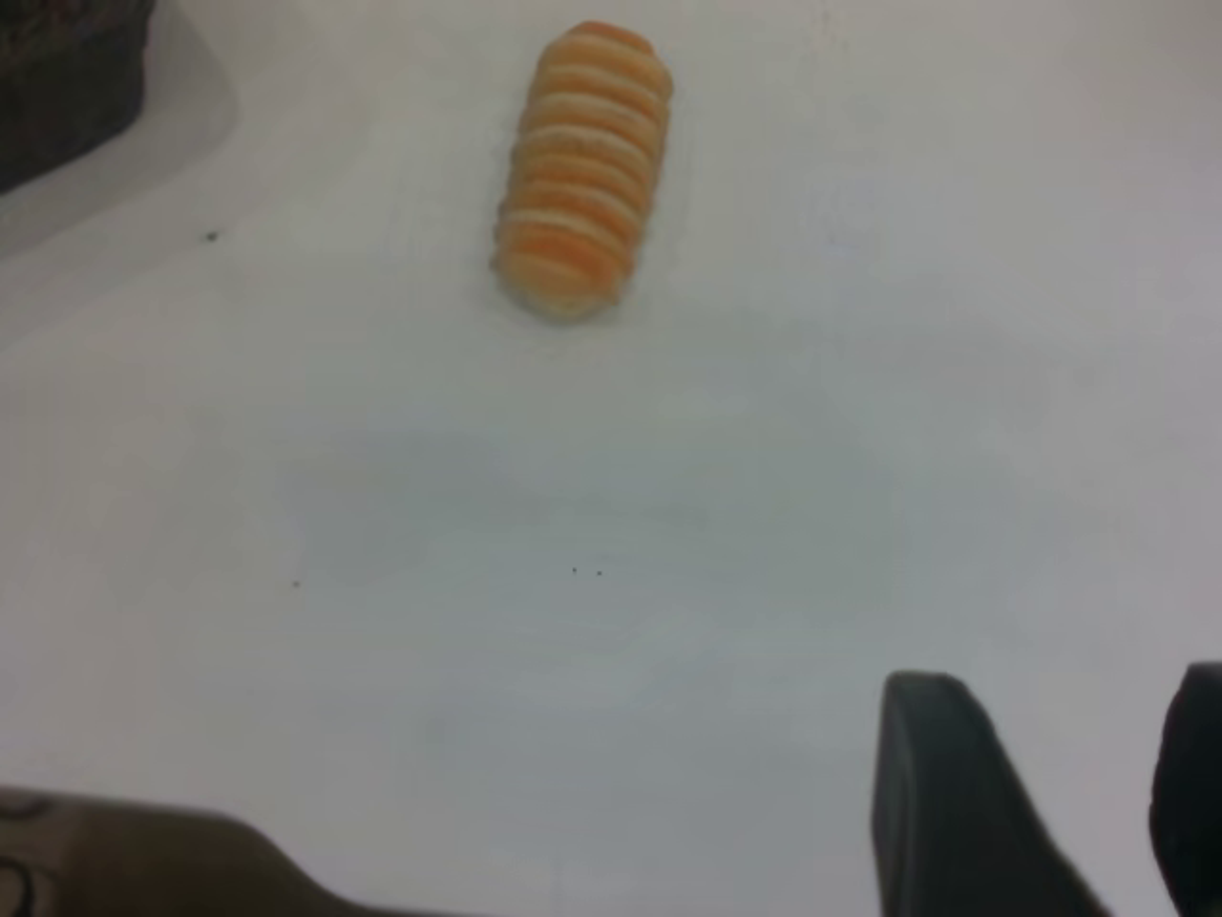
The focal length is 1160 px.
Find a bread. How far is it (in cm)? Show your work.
Pixel: (583, 170)
Edge pixels: (510, 155), (657, 188)
Size in pixels = sqrt((657 - 510)**2 + (188 - 155)**2) = 151 px
Physical size ~ 6.5 cm
Depth = focal length * physical size / size in pixels = 1160 * 6.5 / 151 = 49.9 cm
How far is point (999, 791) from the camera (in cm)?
9.9
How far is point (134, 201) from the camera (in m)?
0.519
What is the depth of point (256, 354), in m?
0.487
